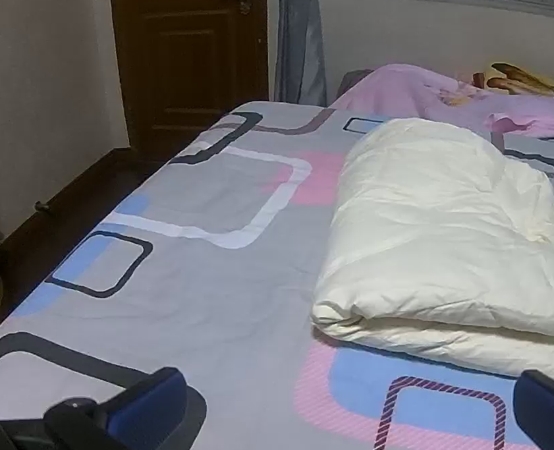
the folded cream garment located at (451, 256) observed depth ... 43.1 cm.
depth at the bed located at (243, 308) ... 51.0 cm.
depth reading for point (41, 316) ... 50.3 cm.
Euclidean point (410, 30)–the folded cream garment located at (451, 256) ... 188.9 cm.
